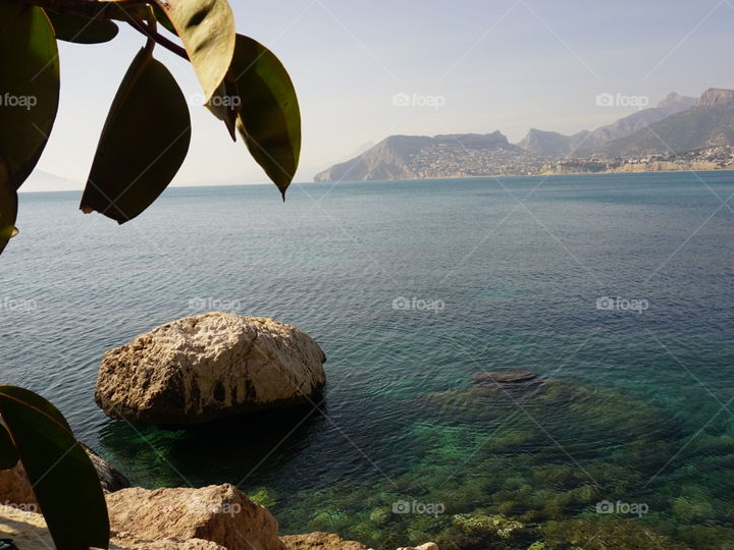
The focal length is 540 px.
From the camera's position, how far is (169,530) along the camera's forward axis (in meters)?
6.03

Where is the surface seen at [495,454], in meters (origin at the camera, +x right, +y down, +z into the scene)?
(2.99, 4.16, 12.27)

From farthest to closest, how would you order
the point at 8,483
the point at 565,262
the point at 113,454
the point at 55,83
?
the point at 565,262 → the point at 113,454 → the point at 8,483 → the point at 55,83

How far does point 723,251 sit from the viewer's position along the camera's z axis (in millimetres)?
35654

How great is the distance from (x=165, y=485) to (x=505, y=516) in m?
7.05

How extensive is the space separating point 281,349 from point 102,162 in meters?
13.6

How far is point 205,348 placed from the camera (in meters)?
13.5

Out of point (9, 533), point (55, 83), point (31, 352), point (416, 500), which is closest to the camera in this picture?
point (55, 83)

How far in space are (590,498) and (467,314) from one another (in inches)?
528

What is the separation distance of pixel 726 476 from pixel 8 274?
46669 mm

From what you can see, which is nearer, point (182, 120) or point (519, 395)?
point (182, 120)

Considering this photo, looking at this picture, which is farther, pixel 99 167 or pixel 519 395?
pixel 519 395

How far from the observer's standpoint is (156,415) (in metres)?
13.9

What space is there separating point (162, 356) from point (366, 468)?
572cm

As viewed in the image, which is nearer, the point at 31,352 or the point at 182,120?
the point at 182,120

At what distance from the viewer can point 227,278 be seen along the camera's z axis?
3335 centimetres

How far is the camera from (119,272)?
37.9 meters

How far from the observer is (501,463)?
1189cm

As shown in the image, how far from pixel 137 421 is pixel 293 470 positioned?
4.78 metres

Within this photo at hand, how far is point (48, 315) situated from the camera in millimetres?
26304

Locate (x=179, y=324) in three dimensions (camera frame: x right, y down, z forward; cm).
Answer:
(-479, 128, 1417)

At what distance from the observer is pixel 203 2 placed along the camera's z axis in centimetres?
84

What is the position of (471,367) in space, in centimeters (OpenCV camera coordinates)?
(343, 302, 1739)
